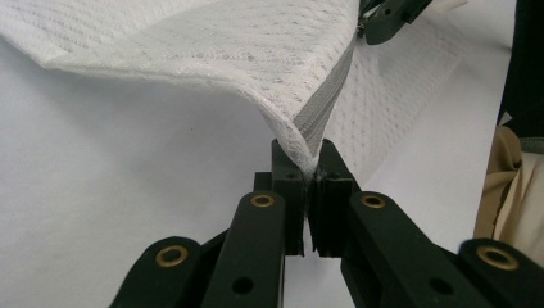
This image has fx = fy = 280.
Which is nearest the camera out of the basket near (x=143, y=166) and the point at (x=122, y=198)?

no basket visible

Could you estimate how far the point at (x=60, y=90) is from the camera, in m?

0.121

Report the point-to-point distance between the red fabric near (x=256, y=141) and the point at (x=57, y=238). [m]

can't see any red fabric

depth of the fabric near (x=302, y=150)
[m]

0.089

